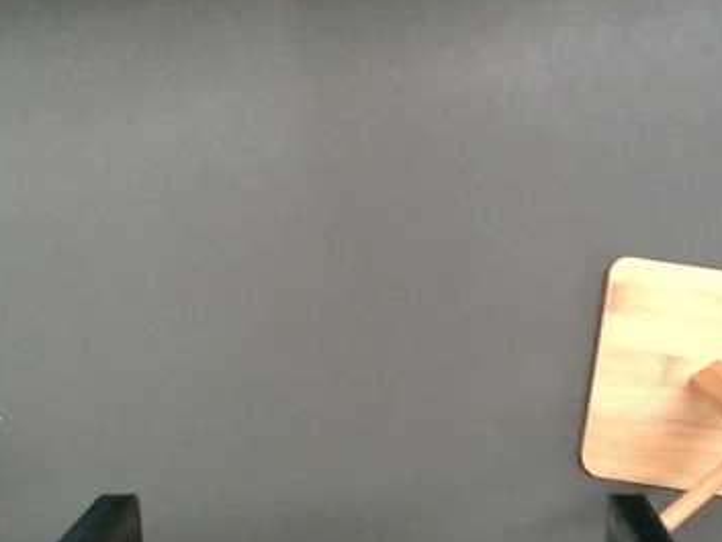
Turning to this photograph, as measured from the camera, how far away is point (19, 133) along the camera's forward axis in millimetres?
615

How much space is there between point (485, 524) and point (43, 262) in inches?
15.27

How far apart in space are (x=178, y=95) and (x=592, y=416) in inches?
15.18

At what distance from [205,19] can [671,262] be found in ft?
1.271

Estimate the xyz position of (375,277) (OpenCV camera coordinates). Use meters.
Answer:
(0.011, 0.004, 0.587)

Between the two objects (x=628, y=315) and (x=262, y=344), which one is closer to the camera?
(x=628, y=315)

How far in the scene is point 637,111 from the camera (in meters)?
0.555

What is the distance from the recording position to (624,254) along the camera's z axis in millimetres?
563

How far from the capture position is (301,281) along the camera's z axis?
1.949 feet

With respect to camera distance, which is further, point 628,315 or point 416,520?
point 416,520

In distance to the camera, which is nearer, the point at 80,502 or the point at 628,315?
the point at 628,315

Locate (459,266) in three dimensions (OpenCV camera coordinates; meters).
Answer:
(0.072, -0.003, 0.579)

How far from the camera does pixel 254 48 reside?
0.588 m

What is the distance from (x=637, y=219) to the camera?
56.0 centimetres

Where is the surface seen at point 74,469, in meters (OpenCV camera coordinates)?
(-0.219, 0.152, 0.626)

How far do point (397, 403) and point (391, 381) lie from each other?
0.017 metres

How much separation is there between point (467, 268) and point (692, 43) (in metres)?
0.229

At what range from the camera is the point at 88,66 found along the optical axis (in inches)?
23.82

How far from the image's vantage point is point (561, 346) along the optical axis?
0.573 m

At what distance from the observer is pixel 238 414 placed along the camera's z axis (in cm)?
60.6

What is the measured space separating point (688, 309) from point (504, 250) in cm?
13.7
